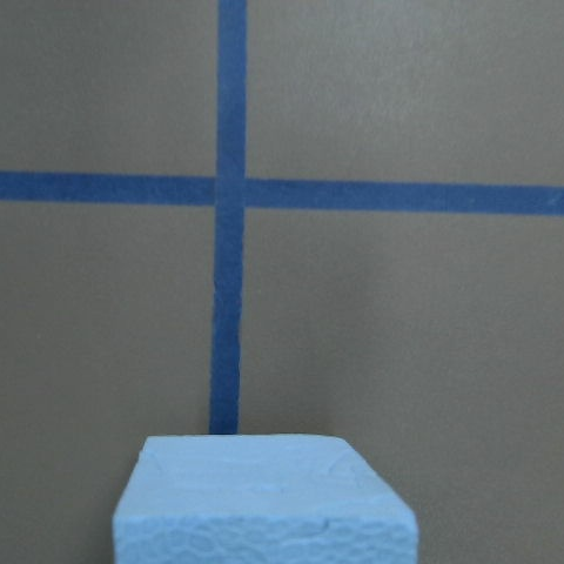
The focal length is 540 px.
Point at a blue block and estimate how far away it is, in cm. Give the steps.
Pixel: (210, 498)
Endpoints: (121, 499), (400, 499)
Span in pixels = 400 − 121 = 279 px
Actual span ≈ 6.2 cm
Depth = focal length × actual span ÷ span in pixels = 540 × 6.2 ÷ 279 = 12.0 cm
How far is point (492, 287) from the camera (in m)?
0.183
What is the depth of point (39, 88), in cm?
18.6
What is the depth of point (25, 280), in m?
0.184
